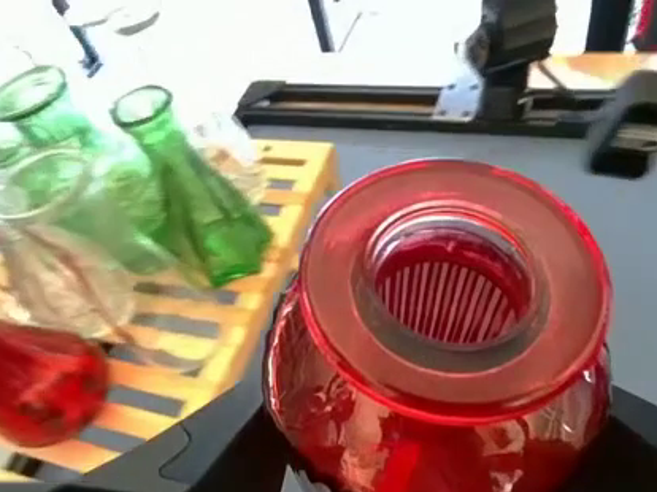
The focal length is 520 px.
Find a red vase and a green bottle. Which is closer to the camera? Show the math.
Red vase: pixel (437, 380), depth: about 6.6 cm
Green bottle: pixel (219, 230), depth: about 32.9 cm
Comparison: 6.6 < 32.9
Answer: red vase
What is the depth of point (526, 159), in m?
0.605
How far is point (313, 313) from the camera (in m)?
0.070
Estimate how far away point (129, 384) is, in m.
0.320
